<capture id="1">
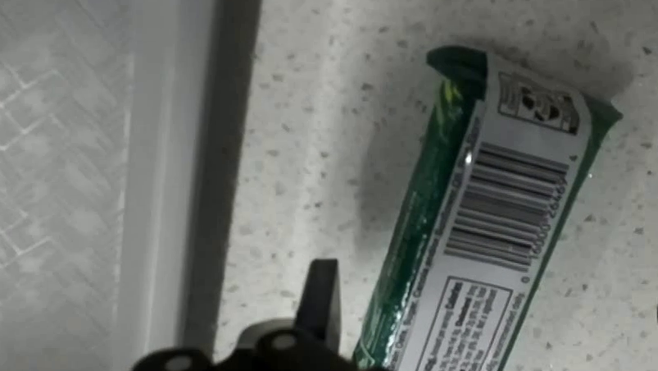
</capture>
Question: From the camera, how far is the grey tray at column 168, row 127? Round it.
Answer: 0.15 meters

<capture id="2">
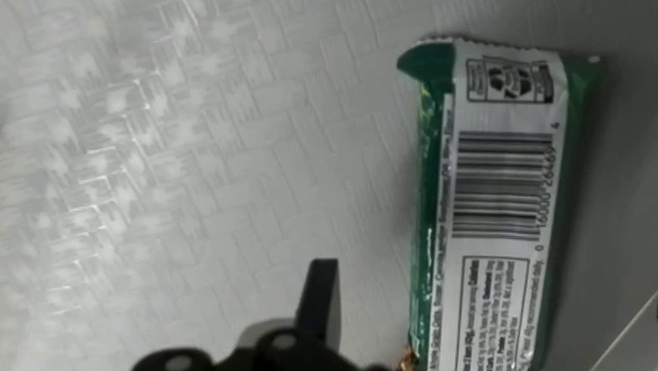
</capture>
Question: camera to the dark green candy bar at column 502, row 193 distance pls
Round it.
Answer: 0.16 meters

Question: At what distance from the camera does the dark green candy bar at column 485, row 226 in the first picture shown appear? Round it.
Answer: 0.15 meters

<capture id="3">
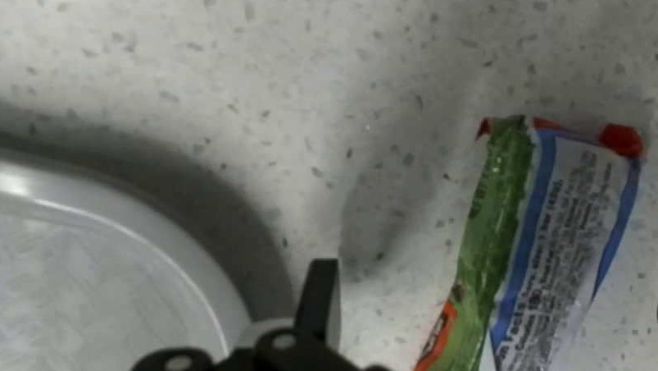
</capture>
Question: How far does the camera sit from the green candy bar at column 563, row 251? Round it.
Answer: 0.15 meters

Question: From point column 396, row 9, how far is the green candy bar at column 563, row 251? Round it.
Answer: 0.07 meters

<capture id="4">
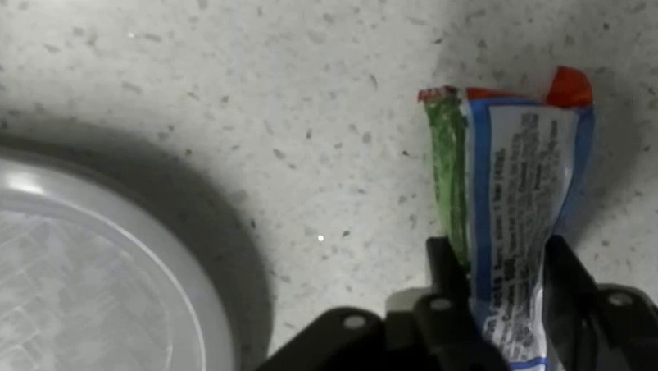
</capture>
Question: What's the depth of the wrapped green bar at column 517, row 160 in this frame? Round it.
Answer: 0.14 meters

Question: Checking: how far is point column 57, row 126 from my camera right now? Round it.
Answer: 0.17 meters

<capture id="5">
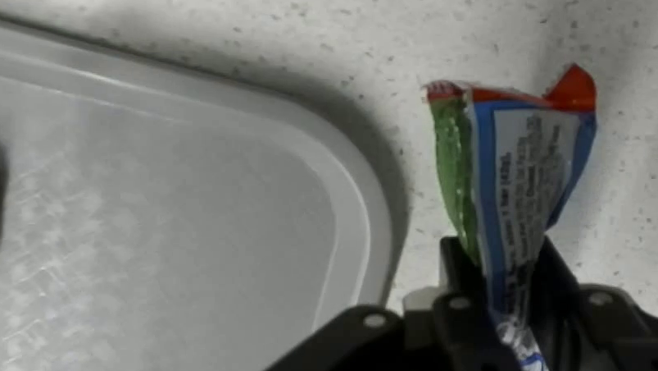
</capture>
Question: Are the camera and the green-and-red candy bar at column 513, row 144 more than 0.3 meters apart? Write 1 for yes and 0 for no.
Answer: 0

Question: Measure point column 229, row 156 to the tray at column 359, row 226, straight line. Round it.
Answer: 0.06 meters

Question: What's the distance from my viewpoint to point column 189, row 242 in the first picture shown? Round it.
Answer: 0.16 meters

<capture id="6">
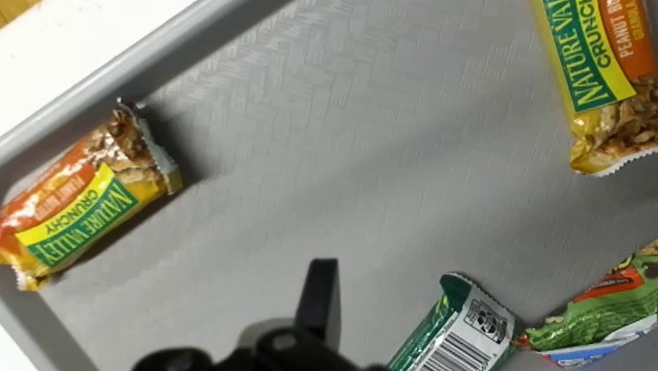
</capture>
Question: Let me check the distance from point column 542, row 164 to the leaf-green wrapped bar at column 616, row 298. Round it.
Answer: 0.07 meters

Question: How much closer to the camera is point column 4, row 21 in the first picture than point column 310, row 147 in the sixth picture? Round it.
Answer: 0.15 meters

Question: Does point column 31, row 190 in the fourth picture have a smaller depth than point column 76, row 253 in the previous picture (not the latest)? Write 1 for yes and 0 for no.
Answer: 1

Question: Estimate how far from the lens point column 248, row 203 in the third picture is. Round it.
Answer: 0.16 meters

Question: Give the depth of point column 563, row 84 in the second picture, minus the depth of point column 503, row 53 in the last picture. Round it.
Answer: -0.12 meters

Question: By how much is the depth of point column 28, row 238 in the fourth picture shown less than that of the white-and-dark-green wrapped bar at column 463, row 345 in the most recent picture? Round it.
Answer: 0.12 meters

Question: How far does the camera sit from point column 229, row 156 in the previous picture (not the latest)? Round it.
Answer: 0.23 meters

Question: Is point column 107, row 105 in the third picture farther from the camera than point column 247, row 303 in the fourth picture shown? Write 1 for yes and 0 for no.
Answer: 0

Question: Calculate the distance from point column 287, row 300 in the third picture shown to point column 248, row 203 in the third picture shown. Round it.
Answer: 0.03 meters

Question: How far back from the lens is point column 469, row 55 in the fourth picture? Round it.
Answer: 0.16 meters

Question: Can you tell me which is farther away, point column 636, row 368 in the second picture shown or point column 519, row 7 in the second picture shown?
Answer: point column 636, row 368 in the second picture shown

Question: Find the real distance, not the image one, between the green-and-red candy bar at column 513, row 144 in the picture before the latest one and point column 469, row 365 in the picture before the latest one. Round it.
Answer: 0.06 meters

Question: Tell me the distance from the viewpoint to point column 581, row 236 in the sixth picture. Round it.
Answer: 0.28 meters

